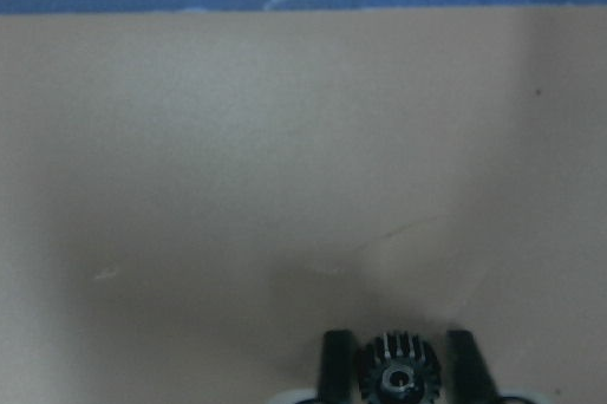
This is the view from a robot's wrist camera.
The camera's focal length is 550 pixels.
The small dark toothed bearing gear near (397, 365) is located 1.5 cm from the end effector's fingertips.
